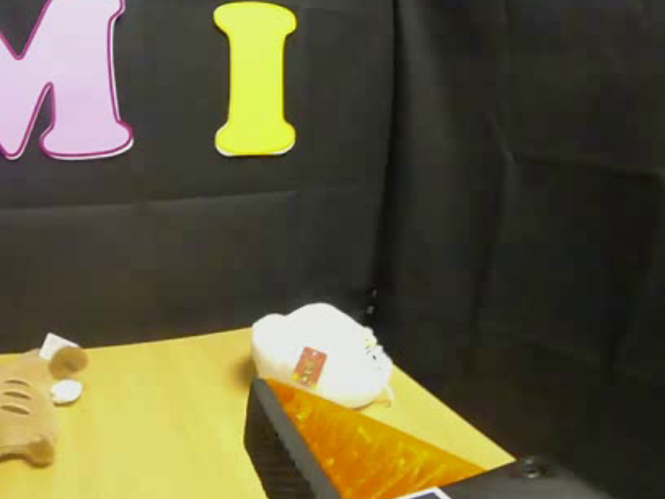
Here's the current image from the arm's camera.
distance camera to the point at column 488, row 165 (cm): 97.9
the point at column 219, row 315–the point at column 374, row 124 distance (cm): 52.5
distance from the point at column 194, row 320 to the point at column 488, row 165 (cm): 63.4
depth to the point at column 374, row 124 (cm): 106.6
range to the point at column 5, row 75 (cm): 64.3
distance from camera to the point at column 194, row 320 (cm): 96.2
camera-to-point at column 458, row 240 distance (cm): 105.3
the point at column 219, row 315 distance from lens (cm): 99.0
